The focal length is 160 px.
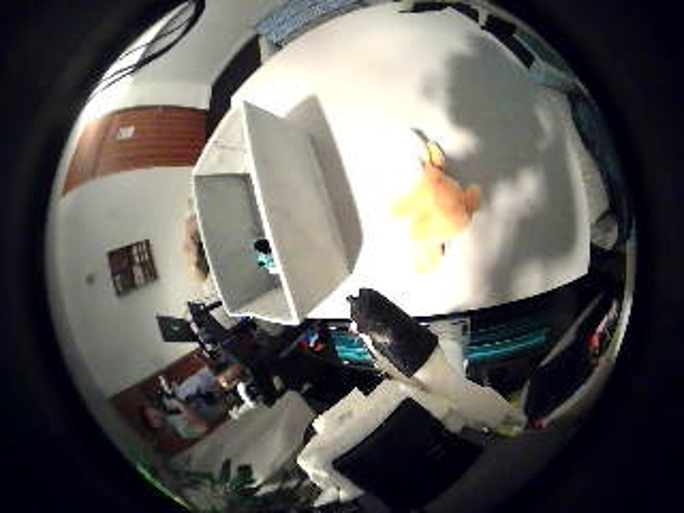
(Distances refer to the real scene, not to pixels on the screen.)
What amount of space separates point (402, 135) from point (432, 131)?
0.163 ft

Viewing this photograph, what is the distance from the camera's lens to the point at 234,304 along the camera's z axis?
0.991 feet

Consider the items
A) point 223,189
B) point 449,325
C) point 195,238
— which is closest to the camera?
point 449,325

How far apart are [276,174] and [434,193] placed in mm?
192

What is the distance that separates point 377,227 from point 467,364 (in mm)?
415

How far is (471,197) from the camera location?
0.467 ft

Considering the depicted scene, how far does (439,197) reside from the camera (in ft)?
0.50

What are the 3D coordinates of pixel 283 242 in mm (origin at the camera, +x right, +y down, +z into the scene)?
(-64, -11, 178)

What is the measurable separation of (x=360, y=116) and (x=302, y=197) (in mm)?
189

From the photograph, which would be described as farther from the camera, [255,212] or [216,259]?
[255,212]

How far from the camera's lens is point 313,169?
26.8cm

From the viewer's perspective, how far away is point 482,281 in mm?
209

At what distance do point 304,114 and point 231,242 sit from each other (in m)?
0.33

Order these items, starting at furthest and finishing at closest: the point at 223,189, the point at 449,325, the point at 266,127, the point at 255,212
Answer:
the point at 255,212 → the point at 223,189 → the point at 449,325 → the point at 266,127

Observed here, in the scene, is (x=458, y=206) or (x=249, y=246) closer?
(x=458, y=206)

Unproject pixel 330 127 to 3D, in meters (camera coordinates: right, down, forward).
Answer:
(-0.017, -0.243, 0.262)

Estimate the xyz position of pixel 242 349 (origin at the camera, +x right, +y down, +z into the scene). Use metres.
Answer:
(-0.522, 0.526, 0.702)

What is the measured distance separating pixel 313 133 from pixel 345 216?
189 millimetres

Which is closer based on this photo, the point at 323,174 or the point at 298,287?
the point at 298,287

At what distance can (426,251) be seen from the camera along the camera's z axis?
0.653 ft

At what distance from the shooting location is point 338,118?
25.0 cm

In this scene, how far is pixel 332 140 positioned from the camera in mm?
268

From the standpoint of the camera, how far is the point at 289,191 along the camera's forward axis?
204 mm
